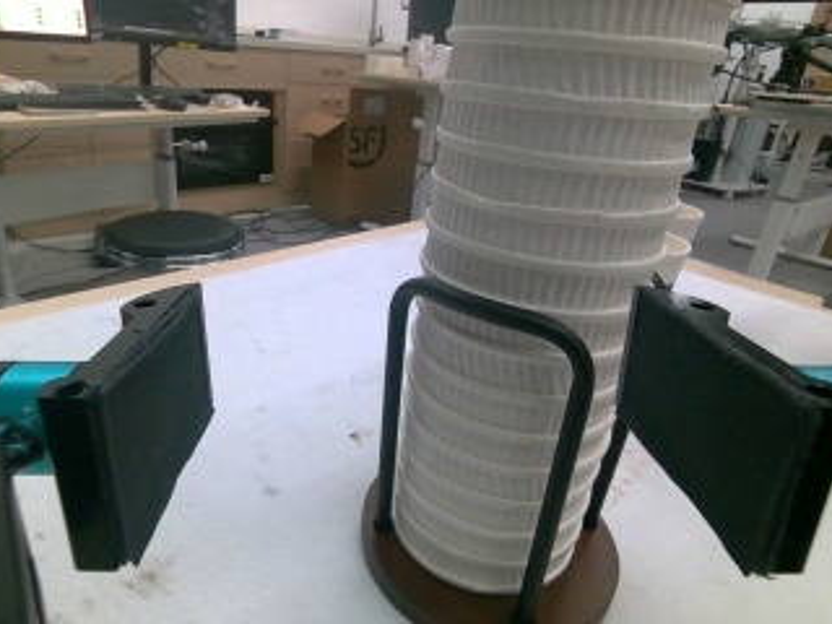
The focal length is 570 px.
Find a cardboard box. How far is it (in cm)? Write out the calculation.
Position in the image: (365, 141)
Opposite edges: (358, 89), (358, 219)
Size in the image = 219 − 89 = 130 px
Physical size ≈ 60.4 cm
Depth = focal length × physical size ÷ size in the image = 570 × 60.4 ÷ 130 = 264.8 cm
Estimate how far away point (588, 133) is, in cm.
14.2
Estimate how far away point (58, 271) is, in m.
1.970
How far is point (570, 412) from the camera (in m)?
0.160
